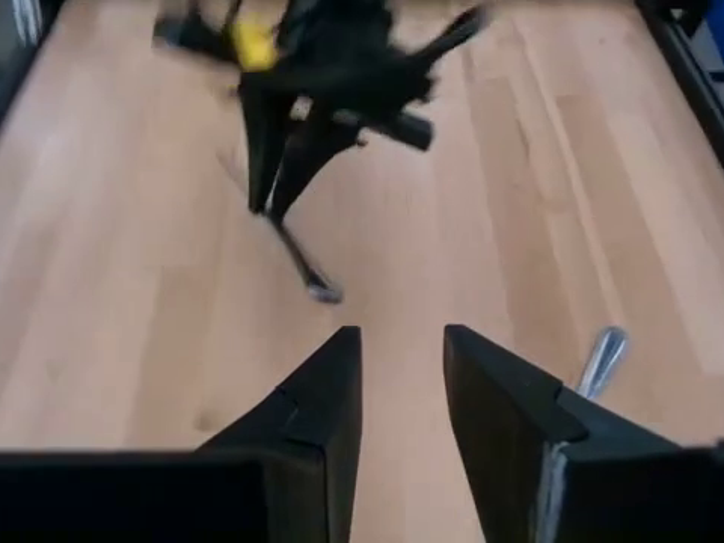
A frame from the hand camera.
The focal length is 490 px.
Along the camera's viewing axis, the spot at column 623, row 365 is 37.2 cm out.
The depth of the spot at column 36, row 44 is 53.8 cm.
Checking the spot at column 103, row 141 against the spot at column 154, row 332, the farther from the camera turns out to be the spot at column 103, row 141.
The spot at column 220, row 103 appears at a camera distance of 50.4 cm.
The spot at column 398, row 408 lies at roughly 34.9 cm from the camera.
